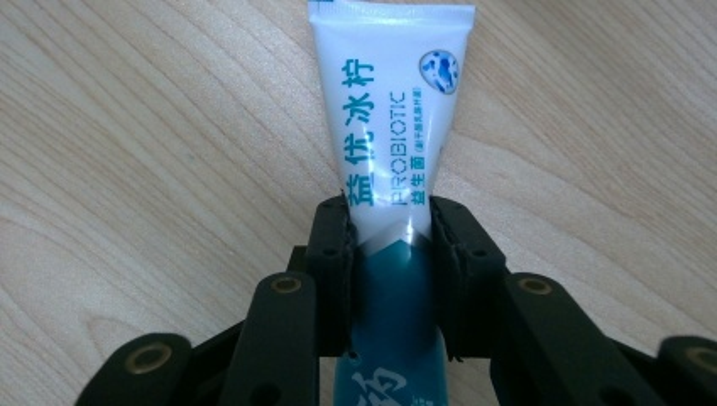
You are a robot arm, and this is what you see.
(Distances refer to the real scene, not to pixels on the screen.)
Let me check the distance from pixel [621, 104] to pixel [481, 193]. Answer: Roughly 5.1 cm.
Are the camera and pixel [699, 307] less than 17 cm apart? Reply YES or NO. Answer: YES
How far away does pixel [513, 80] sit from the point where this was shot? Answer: Looks like 11.3 cm.
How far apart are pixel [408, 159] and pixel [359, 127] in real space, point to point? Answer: About 1.3 cm.
